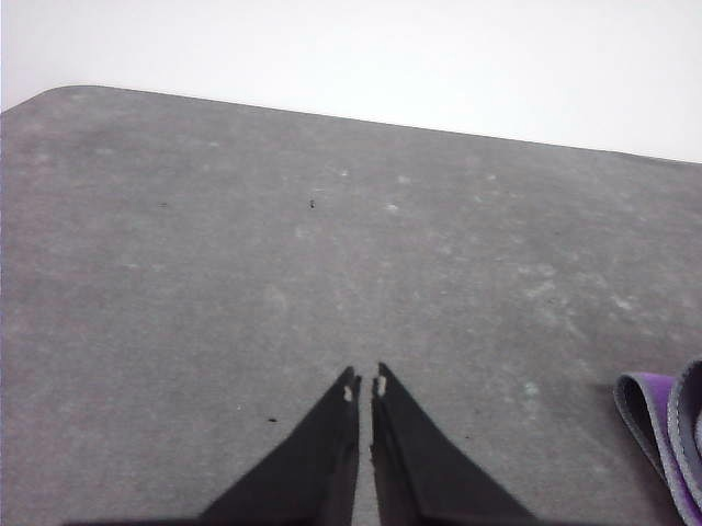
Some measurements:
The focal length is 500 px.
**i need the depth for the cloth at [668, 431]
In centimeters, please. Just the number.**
25.4

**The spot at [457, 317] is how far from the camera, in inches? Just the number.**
13.8

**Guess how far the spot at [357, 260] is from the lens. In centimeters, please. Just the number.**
39.5

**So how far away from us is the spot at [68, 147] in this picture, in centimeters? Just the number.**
49.4

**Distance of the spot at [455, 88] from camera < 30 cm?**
no

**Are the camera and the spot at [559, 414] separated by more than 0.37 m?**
no

